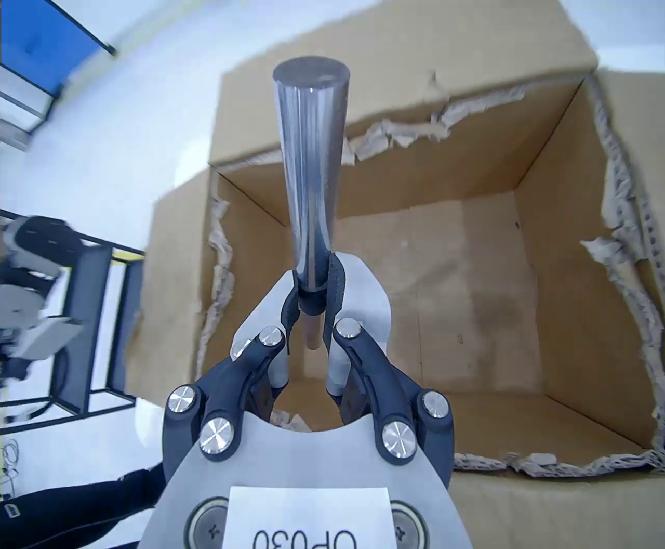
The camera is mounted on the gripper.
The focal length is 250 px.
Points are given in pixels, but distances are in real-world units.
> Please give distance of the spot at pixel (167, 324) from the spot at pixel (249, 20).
It comes to 233.7 centimetres.
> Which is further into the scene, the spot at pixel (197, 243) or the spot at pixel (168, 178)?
The spot at pixel (168, 178), it's more distant.
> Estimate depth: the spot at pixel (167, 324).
It's 23.5 centimetres away.
